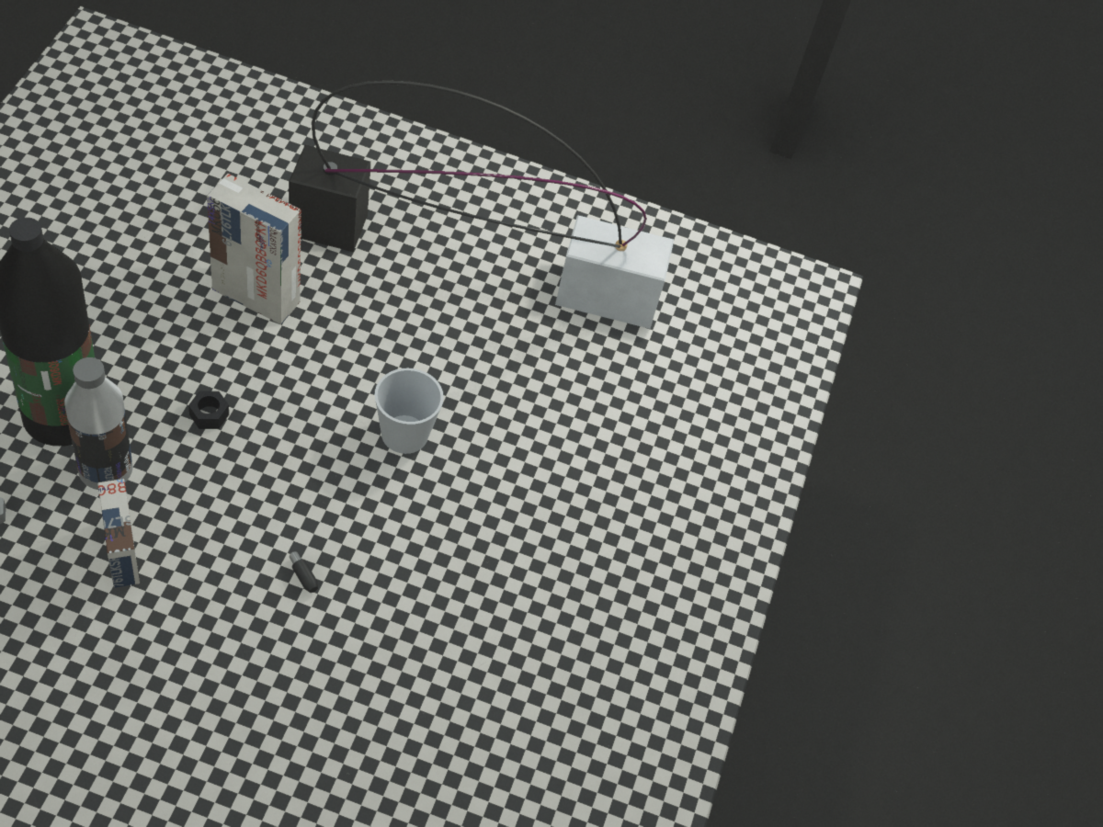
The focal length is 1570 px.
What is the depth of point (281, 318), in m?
1.859
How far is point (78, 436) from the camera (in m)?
1.629
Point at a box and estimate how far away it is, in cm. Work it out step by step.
Pixel: (119, 533)
Edges: (110, 480), (126, 585)
Size in pixels = √((126 − 110)² + (585 − 480)²) = 106 px
Physical size ≈ 11.0 cm
Distance from the camera = focal length × physical size ÷ size in pixels = 1570 × 11.0 ÷ 106 = 162.9 cm
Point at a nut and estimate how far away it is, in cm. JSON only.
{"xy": [206, 402], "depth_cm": 178.0}
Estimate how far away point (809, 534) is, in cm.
254.2
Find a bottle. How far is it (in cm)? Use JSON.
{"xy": [42, 329], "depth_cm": 156.3}
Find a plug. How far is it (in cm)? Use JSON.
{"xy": [303, 572], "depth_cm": 166.6}
